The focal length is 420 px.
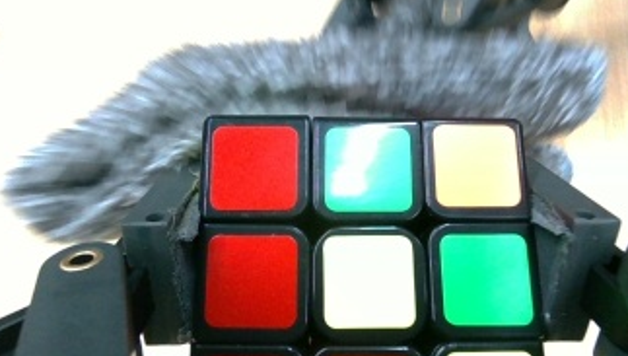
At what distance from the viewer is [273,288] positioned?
77mm

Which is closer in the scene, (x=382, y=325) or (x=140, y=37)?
(x=382, y=325)

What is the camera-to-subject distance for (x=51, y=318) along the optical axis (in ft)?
0.190

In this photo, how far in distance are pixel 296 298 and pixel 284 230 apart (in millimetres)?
13

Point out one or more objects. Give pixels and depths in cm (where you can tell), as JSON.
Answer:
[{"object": "grey cloth", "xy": [300, 80]}, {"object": "cube", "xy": [368, 279], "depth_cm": 7.6}]

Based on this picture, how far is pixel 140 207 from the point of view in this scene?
0.077 metres

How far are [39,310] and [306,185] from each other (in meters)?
0.047

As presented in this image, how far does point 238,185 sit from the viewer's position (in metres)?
0.082

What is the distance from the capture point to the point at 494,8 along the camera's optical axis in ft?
0.372

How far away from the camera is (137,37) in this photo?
318 mm

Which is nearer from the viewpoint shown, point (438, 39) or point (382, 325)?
point (382, 325)

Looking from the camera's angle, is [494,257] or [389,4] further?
[389,4]

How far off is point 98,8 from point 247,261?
35.2 cm

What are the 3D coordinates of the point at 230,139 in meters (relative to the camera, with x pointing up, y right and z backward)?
(0.008, -0.016, -0.084)

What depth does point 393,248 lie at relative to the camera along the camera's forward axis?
0.256 ft

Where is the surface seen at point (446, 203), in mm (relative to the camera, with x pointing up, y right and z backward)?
(-5, 26, -81)

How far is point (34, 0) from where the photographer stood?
14.69 inches

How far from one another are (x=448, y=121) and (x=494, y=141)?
0.40 inches
